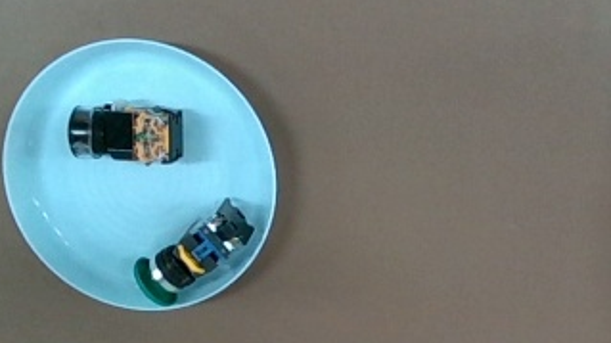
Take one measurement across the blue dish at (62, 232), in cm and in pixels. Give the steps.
Physical size ≈ 18.5 cm
Edge pixels: (39, 75), (240, 275)
Apparent size = √((240 - 39)² + (275 - 75)²) = 284 px
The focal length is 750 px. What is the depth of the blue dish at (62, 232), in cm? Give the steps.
Distance from the camera = focal length · physical size / apparent size = 750 · 18.5 / 284 = 48.9 cm
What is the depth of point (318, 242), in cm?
51.5
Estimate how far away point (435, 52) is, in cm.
48.0
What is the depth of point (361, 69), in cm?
48.5
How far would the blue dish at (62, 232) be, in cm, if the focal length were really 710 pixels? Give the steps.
Distance from the camera = focal length · physical size / apparent size = 710 · 18.5 / 284 = 46.2 cm
